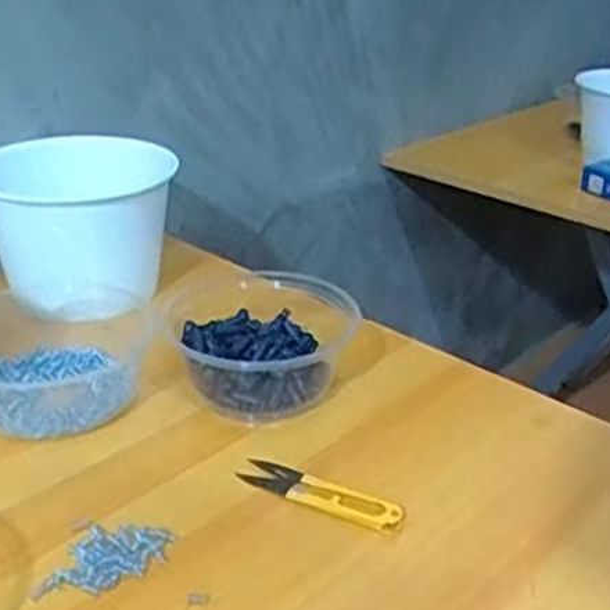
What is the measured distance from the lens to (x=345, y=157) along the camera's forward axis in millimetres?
958

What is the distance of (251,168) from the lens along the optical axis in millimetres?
872

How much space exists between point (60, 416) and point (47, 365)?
62 mm

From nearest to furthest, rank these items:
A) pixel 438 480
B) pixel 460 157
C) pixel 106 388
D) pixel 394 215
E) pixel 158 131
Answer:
pixel 438 480
pixel 106 388
pixel 158 131
pixel 460 157
pixel 394 215

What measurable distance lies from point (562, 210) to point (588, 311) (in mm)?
577

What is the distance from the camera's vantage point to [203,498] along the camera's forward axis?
49.0 cm

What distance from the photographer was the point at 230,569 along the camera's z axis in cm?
44.1

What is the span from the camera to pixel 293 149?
0.908m

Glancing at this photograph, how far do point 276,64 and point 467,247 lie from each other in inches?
17.15

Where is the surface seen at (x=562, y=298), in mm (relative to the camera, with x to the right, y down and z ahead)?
(414, -10, 1363)

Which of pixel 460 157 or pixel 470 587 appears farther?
pixel 460 157

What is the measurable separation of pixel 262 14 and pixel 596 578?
1.944 ft

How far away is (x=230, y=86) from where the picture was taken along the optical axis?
0.826 m

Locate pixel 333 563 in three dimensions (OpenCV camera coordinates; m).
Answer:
(0.015, 0.134, 0.442)

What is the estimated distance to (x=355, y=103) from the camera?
0.936 meters

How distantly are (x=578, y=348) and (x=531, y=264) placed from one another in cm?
21.6

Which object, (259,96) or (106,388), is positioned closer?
(106,388)

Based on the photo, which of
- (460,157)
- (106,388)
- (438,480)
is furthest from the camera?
(460,157)

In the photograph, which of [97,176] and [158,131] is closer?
[97,176]

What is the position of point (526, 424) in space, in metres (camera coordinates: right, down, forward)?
(0.141, 0.077, 0.542)

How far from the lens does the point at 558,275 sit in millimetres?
1308

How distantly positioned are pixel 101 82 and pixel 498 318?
756 mm

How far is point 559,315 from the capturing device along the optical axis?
1.388m
